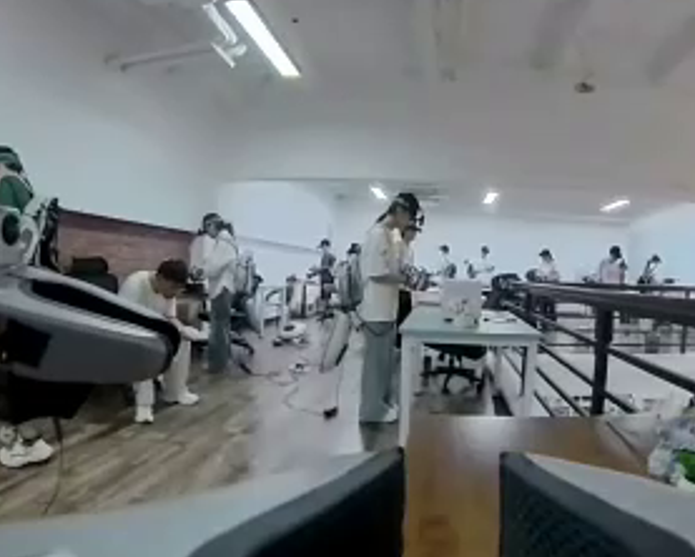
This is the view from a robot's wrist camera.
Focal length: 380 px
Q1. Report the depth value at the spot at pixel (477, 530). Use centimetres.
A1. 41.3 cm

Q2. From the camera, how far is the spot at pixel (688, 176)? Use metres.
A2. 3.136 m

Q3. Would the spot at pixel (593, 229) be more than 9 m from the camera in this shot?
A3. no

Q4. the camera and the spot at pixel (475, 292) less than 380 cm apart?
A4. yes

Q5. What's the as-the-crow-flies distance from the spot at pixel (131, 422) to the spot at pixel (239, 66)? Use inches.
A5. 142.7 in

